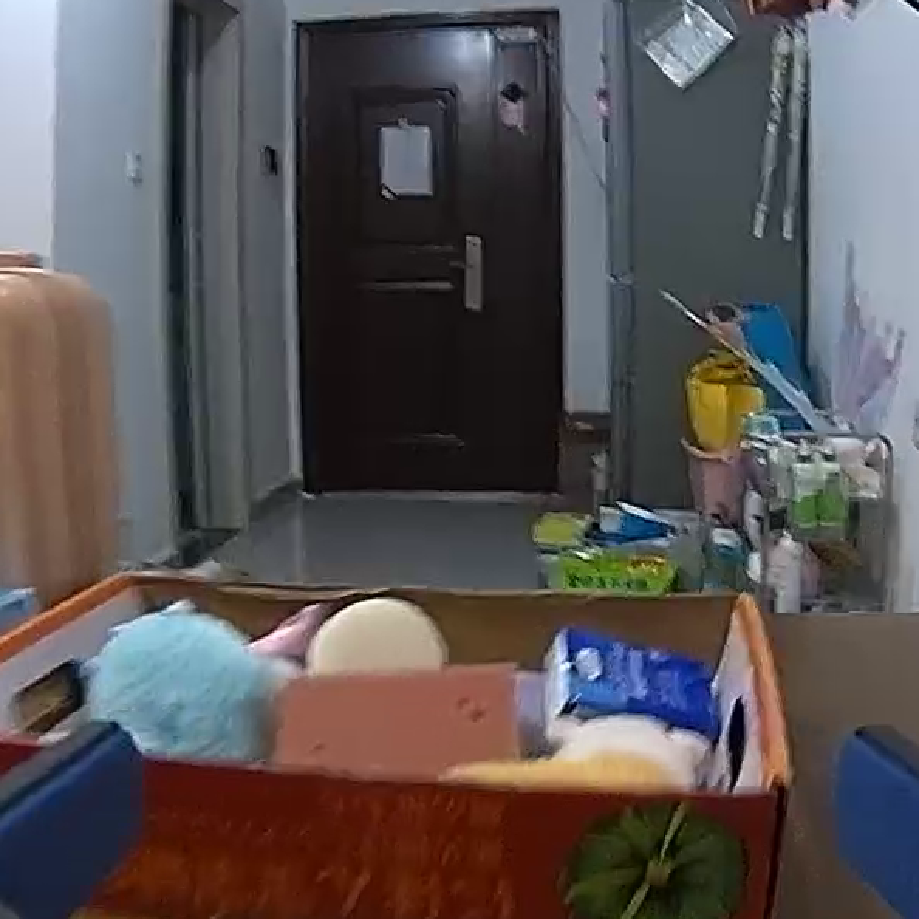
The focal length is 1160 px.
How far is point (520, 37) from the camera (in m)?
4.768
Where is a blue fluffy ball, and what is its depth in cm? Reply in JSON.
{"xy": [180, 687], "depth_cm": 46.5}
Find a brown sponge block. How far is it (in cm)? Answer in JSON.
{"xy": [396, 721], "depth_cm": 46.0}
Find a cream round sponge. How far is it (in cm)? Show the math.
Position in the image: (376, 633)
Edge pixels: (313, 637), (442, 634)
Size in pixels = sqrt((442 - 313)^2 + (637 - 634)^2) = 129 px
True size ≈ 6.0 cm
Distance = focal length * true size / size in pixels = 1160 * 6.0 / 129 = 54.0 cm
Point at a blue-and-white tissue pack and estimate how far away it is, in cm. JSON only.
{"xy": [630, 683], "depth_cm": 50.4}
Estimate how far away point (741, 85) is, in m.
3.057
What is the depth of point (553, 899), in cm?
35.3
